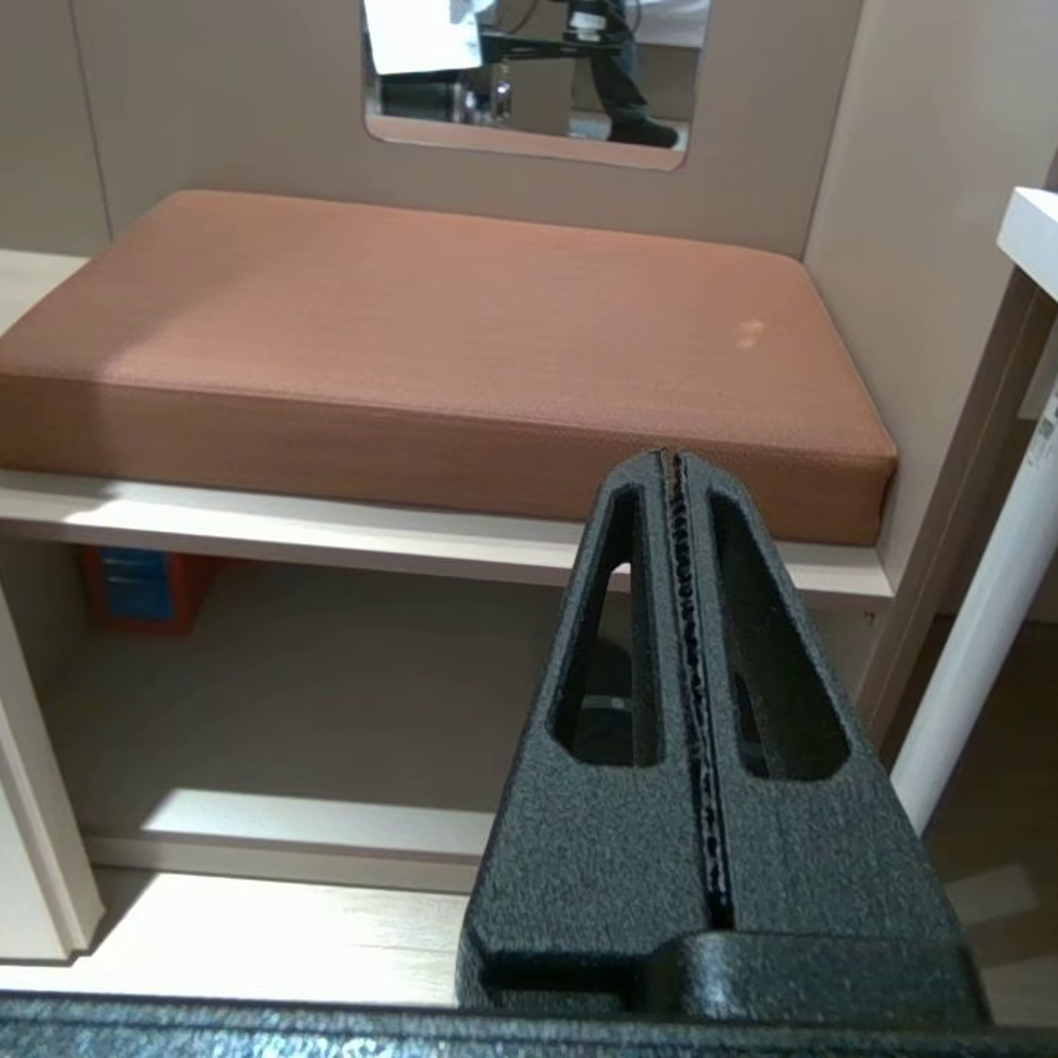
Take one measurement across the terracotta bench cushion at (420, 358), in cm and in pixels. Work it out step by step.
Real size ≈ 65.6 cm
Edges: (18, 321), (872, 400)
Size in the image = √((872 - 18)² + (400 - 321)²) = 858 px
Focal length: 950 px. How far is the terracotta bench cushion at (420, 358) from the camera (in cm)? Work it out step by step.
Depth = focal length · real size / size in the image = 950 · 65.6 / 858 = 72.6 cm
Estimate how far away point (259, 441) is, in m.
0.694
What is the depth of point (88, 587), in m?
1.023
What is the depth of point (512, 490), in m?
0.713
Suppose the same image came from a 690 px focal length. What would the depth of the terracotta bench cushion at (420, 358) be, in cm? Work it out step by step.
Depth = focal length · real size / size in the image = 690 · 65.6 / 858 = 52.8 cm
